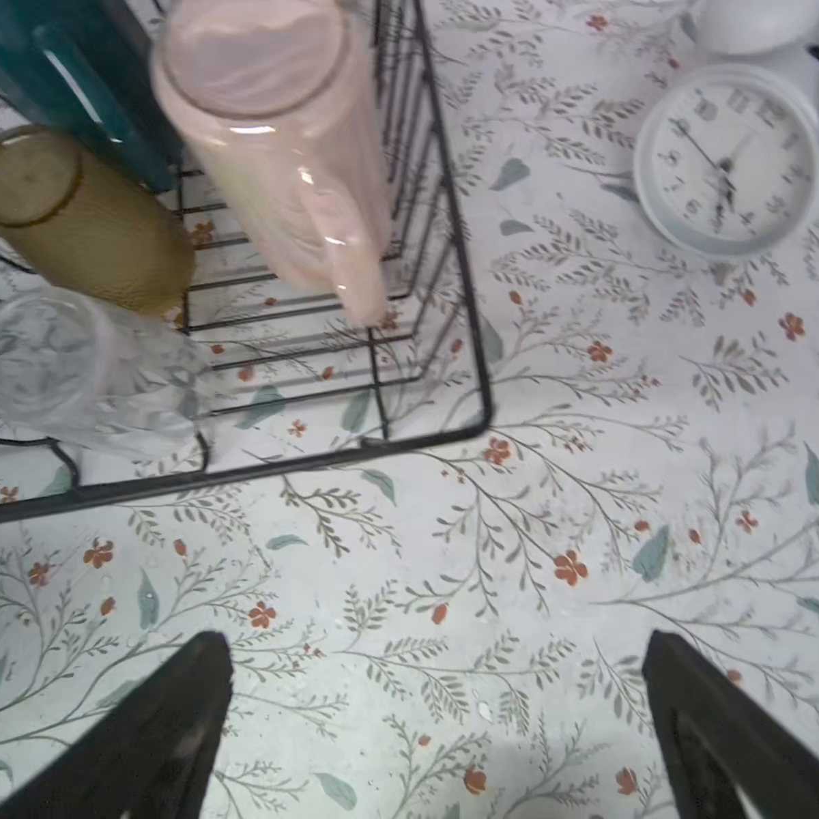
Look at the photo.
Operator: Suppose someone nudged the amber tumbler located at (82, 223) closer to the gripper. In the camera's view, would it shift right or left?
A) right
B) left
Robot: A) right
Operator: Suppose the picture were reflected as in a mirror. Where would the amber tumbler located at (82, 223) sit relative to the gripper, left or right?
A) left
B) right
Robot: B) right
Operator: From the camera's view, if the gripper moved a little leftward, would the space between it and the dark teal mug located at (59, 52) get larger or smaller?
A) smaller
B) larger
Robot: A) smaller
